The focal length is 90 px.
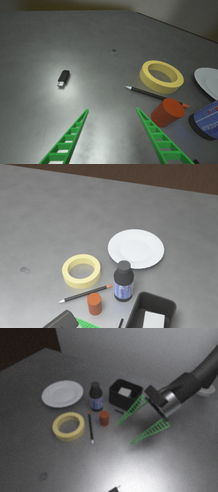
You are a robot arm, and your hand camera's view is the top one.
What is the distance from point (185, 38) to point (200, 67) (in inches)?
10.83

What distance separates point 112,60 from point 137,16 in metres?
0.67

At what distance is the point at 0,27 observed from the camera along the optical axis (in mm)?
391

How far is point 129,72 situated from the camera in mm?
271

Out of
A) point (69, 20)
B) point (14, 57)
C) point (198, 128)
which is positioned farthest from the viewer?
point (69, 20)

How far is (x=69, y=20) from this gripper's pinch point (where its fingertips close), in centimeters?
60.5

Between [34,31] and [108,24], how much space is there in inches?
14.48

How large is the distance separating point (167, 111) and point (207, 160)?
10.0 centimetres

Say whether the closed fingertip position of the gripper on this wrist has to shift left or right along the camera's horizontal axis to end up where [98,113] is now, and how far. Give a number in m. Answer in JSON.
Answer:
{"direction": "left", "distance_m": 0.025}

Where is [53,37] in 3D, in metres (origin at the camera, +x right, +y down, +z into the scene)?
(-0.222, -0.178, 0.374)

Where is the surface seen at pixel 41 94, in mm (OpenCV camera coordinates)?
(-141, 25, 197)

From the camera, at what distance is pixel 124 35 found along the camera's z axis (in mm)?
456

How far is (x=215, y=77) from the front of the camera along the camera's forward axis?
0.28 meters

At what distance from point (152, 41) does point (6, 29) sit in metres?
0.62

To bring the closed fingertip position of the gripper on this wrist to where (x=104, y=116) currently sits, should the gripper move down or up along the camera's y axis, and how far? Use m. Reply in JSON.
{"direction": "down", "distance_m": 0.026}

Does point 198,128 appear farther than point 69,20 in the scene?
No

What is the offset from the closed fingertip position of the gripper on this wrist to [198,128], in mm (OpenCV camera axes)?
(154, 43, 34)

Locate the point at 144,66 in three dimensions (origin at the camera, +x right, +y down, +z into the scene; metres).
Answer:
(0.096, -0.041, 0.256)

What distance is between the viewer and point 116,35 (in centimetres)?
45.0

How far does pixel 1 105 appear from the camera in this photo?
0.17 meters

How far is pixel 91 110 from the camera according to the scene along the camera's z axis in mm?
184

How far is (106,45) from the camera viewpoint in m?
0.37

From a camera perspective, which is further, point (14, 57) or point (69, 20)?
point (69, 20)

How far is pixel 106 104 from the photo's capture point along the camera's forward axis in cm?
19.5

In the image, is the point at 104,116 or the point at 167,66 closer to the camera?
the point at 104,116

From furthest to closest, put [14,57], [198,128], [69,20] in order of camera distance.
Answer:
[69,20], [14,57], [198,128]

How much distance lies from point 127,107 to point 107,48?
248 millimetres
